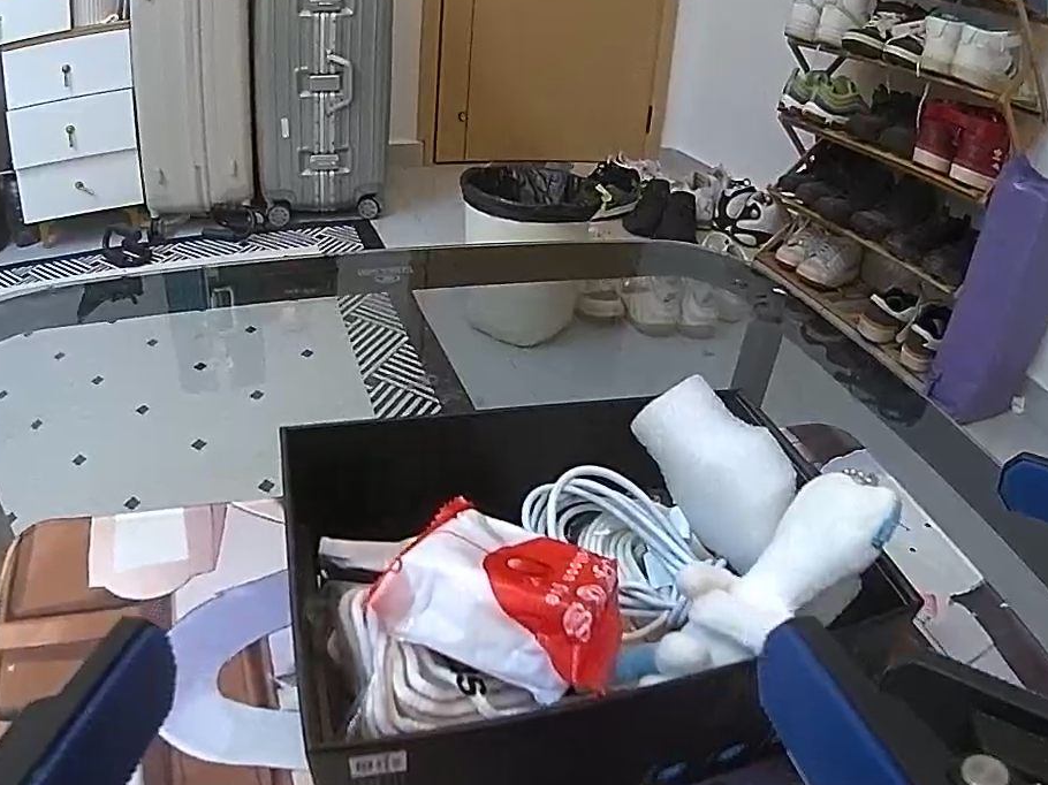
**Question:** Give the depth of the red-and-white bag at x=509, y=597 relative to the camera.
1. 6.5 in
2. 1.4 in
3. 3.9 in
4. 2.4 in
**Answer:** 1

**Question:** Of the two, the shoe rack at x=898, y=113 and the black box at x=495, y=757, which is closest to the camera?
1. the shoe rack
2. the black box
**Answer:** 2

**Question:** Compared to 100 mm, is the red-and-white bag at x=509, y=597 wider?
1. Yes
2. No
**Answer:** 2

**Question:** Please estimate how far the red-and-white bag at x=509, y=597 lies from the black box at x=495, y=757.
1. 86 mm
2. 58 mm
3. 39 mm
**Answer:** 3

